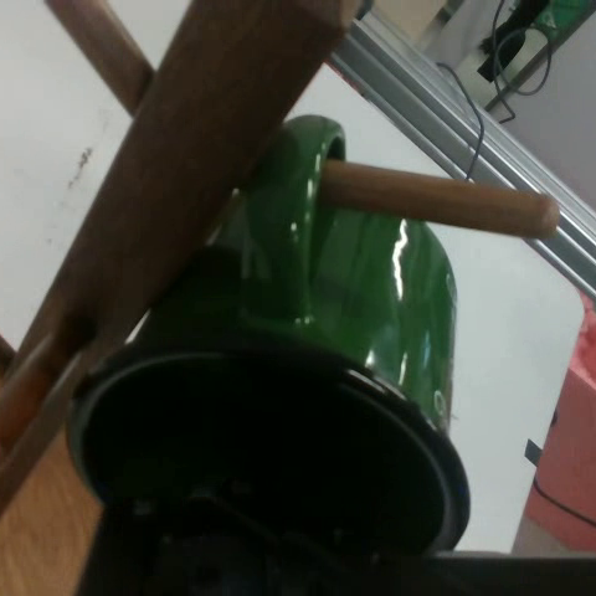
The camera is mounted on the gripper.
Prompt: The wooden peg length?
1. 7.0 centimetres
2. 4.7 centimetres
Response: 2. 4.7 centimetres

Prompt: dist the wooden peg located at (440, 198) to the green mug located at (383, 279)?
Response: 2.7 centimetres

